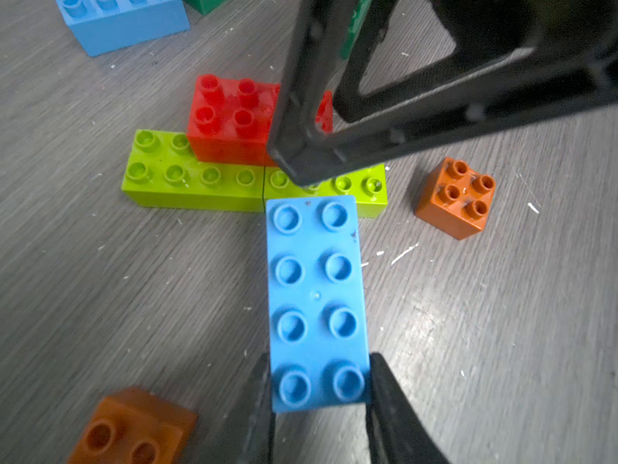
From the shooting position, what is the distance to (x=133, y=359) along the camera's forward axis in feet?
0.383

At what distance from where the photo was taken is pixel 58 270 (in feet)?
0.406

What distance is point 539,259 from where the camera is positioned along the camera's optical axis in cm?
15.5

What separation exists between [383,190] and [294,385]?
0.305 ft

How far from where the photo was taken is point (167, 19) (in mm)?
165

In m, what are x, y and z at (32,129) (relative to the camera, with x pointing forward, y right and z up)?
(0.142, -0.148, 0.051)

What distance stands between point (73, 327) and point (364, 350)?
0.125 metres

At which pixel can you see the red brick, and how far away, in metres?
[233, 121], 0.109 metres

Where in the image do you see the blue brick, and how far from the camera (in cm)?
[317, 301], 8.6 cm

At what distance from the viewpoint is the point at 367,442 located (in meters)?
0.063

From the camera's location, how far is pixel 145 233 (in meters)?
0.133

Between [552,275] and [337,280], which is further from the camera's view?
[552,275]

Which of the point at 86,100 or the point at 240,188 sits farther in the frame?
the point at 86,100

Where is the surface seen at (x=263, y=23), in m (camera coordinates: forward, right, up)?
(0.186, -0.033, 0.143)

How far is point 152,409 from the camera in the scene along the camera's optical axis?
0.101 m

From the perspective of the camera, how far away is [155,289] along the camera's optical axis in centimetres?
12.6

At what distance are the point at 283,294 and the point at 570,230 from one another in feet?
0.648

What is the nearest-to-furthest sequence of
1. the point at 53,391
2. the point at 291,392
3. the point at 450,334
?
the point at 291,392
the point at 53,391
the point at 450,334

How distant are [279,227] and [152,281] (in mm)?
80
